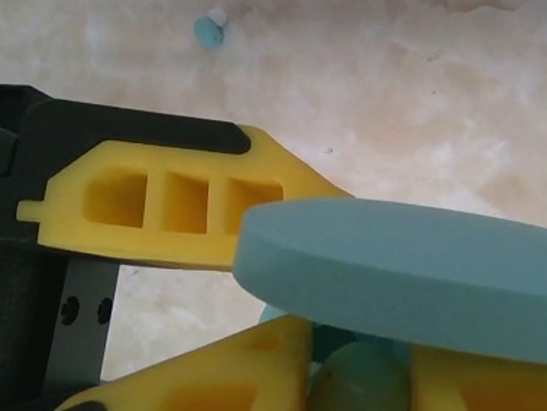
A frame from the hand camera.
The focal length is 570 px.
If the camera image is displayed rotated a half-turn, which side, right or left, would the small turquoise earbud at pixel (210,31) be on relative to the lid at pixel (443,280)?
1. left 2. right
2
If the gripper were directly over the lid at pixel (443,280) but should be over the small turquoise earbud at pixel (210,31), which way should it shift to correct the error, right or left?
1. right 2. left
2
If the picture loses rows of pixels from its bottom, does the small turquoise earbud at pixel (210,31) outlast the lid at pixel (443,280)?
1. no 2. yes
2
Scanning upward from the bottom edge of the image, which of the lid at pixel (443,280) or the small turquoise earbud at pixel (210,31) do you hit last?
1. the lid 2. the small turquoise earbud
2
